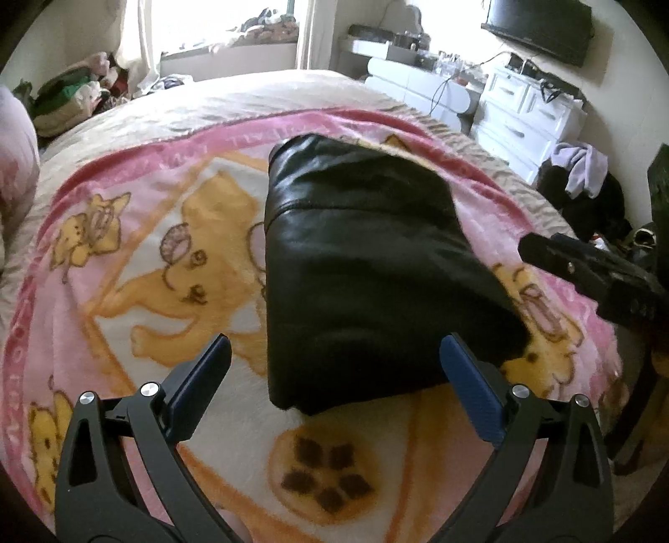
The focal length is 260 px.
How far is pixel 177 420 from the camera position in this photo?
2.31 inches

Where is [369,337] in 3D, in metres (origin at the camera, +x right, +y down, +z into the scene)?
(0.022, 0.044, 0.153)

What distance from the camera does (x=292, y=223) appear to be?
211 millimetres

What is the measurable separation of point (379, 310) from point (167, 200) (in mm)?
377

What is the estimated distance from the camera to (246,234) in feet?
1.026

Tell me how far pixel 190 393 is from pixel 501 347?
0.631 feet

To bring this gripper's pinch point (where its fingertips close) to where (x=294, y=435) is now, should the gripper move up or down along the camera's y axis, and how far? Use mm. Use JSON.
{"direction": "down", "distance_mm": 100}

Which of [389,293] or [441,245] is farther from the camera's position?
[441,245]

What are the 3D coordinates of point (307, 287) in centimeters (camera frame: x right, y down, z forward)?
(-1.7, 1.4, 17.3)

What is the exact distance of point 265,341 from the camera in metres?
0.228

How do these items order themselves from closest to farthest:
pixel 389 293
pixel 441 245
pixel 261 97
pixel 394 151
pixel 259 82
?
pixel 389 293
pixel 441 245
pixel 394 151
pixel 261 97
pixel 259 82

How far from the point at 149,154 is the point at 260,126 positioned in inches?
10.93

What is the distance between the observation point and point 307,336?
0.508ft

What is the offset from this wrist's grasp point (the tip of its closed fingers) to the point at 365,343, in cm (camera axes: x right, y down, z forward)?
(2.0, 1.2, 2.1)

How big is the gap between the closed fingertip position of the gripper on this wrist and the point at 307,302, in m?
0.042

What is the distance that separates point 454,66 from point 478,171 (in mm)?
1606

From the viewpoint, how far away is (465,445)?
0.551 feet

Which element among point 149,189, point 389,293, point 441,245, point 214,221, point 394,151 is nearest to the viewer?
point 389,293

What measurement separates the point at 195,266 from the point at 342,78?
134.1cm

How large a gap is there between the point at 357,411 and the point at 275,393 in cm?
8.6

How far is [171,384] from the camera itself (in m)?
0.069

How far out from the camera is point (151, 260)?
0.880ft

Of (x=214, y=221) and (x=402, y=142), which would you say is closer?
(x=214, y=221)

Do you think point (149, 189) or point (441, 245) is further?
point (149, 189)

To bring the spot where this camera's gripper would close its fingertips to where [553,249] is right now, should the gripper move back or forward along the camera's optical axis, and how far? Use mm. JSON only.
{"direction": "back", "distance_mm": 27}

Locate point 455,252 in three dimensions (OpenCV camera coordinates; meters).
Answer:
(0.103, -0.012, 0.202)

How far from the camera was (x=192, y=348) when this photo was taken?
21.0 cm
